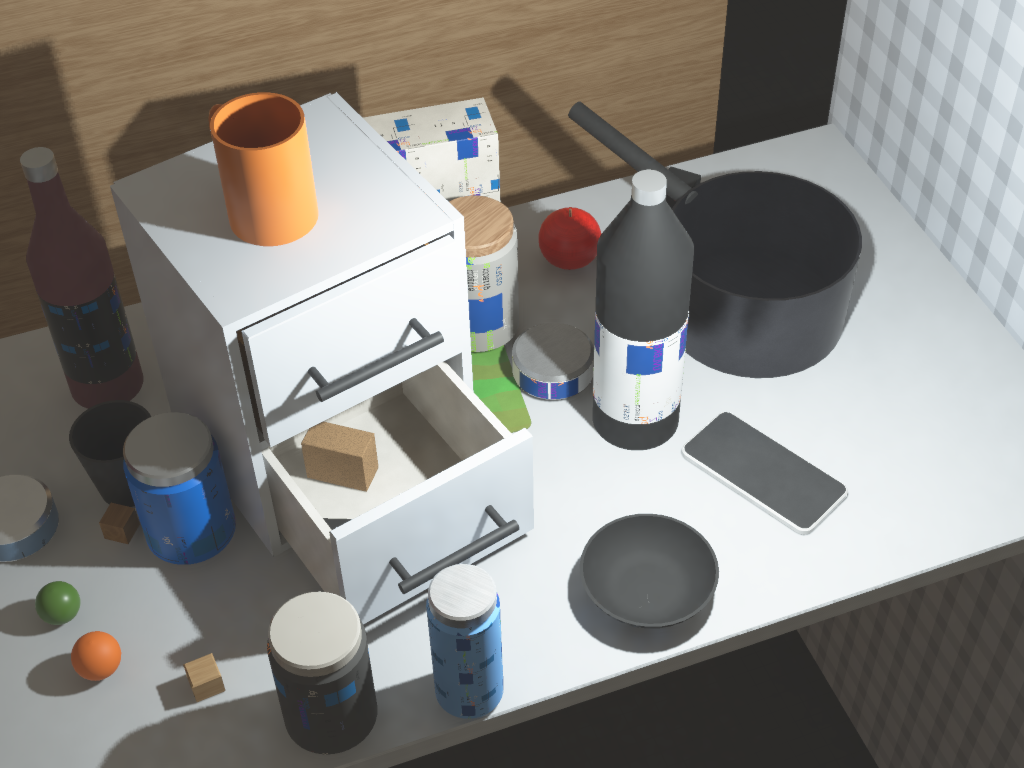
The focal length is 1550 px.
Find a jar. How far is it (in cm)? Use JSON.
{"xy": [322, 672], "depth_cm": 123.0}
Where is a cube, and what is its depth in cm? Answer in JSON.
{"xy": [119, 523], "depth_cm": 146.5}
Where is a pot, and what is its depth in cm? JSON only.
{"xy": [757, 259], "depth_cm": 172.8}
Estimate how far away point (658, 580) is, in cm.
143.4
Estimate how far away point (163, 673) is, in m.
1.381
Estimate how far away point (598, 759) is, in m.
2.337
